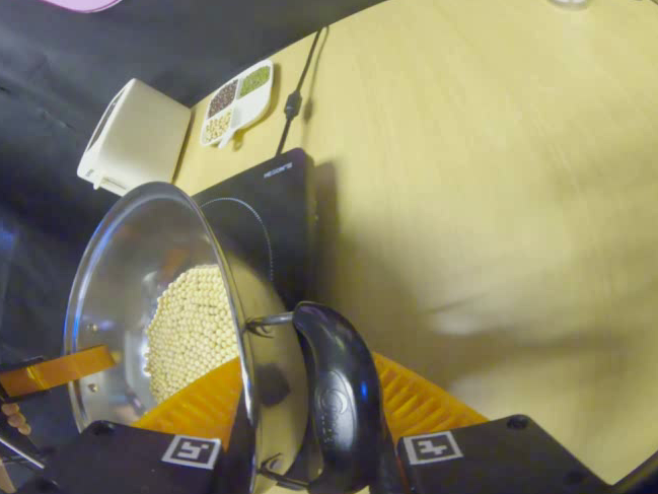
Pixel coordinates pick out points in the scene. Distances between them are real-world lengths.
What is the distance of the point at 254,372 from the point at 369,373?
4.1 centimetres

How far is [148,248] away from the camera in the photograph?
0.24 metres

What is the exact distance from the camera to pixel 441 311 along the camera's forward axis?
0.739ft

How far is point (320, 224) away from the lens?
0.32 metres

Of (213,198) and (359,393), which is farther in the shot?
(213,198)

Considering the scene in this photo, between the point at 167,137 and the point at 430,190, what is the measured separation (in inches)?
19.79

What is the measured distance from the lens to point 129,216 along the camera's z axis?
8.89 inches

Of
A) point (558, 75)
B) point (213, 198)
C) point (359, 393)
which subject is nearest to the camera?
point (359, 393)

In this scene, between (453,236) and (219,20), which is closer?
(453,236)

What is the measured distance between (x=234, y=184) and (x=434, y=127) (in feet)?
0.70

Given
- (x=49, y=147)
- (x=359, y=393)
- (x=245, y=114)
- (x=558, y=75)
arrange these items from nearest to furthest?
(x=359, y=393) → (x=558, y=75) → (x=245, y=114) → (x=49, y=147)

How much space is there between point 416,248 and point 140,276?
0.24 m

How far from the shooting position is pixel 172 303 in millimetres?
242

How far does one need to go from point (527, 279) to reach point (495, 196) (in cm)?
7.7

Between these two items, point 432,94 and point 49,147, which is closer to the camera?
point 432,94

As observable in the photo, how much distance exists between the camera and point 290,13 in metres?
0.39

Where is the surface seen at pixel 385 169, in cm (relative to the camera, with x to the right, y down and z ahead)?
(5.4, -8.1, 29.4)

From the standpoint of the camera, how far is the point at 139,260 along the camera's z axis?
249 mm

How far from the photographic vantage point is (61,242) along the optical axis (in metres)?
0.74

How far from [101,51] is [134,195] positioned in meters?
0.54

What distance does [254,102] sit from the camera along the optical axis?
427mm

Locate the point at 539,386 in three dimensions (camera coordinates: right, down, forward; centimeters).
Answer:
(14.2, 11.0, 16.6)

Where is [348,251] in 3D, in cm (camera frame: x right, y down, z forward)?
(1.8, 0.4, 29.4)
